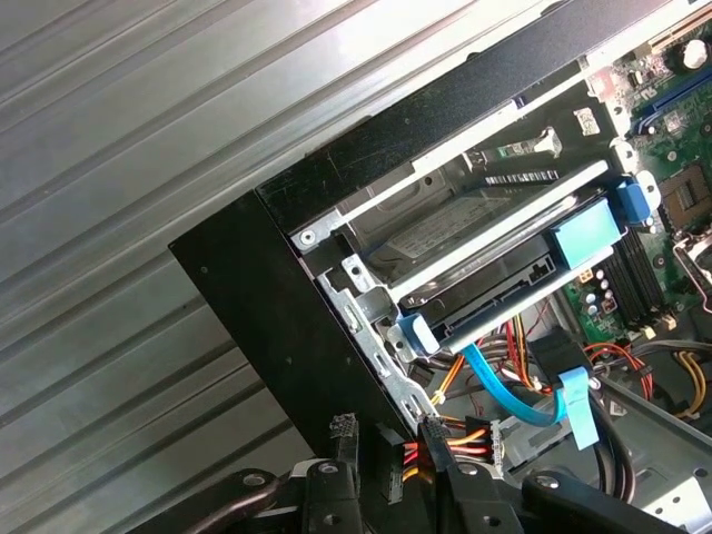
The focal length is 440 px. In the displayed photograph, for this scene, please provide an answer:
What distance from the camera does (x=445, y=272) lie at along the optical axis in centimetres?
19.2

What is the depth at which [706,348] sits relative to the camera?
0.361 metres

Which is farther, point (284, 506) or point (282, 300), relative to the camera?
point (282, 300)

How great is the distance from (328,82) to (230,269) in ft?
0.703

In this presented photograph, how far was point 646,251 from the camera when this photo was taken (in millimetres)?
357

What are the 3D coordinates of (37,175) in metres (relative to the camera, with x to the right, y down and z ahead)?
(-0.221, -0.068, 0.302)

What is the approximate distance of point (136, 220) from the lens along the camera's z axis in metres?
0.317

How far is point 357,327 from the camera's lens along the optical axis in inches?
6.76

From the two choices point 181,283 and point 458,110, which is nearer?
point 458,110

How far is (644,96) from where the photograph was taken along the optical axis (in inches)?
13.13

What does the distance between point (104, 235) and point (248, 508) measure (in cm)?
28.4

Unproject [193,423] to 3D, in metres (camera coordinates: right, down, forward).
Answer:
(-0.130, 0.120, 0.348)

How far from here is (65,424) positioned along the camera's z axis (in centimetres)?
33.4

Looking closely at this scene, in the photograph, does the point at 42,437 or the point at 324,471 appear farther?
the point at 42,437

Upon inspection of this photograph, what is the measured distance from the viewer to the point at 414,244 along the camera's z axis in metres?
0.265

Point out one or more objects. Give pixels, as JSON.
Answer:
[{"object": "blue data cable", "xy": [501, 393]}]

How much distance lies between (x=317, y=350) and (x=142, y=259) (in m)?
0.216

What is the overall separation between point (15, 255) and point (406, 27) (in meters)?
0.325
